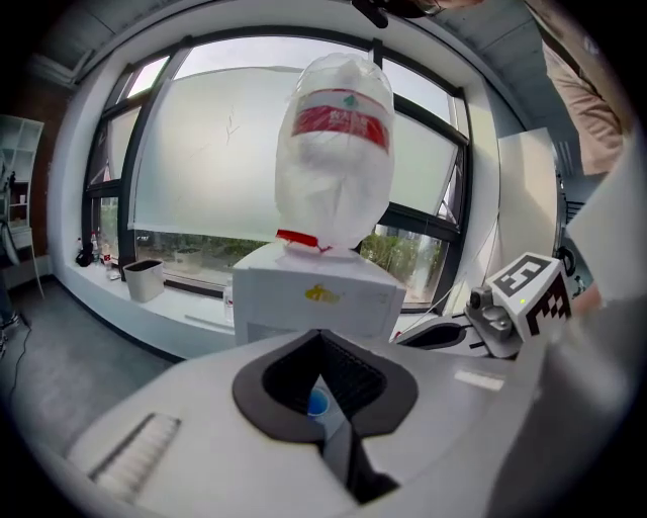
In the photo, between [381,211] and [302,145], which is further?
[381,211]

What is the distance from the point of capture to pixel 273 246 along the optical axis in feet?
1.15

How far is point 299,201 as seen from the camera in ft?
0.79

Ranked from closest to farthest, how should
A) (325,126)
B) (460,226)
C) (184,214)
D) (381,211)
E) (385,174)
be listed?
(325,126)
(385,174)
(381,211)
(184,214)
(460,226)

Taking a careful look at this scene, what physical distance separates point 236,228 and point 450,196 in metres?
1.67

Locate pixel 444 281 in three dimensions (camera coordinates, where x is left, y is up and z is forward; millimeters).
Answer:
(-1021, -198, 1082)

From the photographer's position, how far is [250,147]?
0.74 meters

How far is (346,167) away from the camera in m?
0.22

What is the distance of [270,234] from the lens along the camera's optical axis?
0.88m

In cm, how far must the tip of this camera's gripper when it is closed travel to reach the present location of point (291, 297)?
13.6

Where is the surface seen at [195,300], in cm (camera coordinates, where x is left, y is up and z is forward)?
(76.4, -25.6, 74.3)

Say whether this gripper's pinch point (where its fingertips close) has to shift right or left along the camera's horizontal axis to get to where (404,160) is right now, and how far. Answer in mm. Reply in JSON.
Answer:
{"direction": "right", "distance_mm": 571}

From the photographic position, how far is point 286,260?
0.870ft

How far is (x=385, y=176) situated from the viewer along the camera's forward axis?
27.2cm

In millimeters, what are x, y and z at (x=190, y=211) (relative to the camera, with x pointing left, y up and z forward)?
(855, 300, 782)

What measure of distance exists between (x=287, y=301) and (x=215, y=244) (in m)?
0.93

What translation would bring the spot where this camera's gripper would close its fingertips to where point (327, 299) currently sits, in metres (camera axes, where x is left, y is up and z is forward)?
(0.002, -0.013, 0.128)

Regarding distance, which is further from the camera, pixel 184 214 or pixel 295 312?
pixel 184 214

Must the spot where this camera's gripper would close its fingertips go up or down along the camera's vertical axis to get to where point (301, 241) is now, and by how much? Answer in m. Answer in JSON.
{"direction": "up", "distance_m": 0.084}

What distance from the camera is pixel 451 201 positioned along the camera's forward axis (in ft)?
3.38

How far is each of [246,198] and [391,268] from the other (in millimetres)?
1102

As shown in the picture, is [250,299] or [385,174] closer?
[250,299]

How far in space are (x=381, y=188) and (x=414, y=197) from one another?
3.167ft

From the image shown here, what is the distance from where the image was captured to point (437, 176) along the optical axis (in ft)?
3.19

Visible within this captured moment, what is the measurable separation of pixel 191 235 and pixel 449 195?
203.1cm

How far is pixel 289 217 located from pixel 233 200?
774 millimetres

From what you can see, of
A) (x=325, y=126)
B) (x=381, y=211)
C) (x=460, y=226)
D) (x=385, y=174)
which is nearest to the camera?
(x=325, y=126)
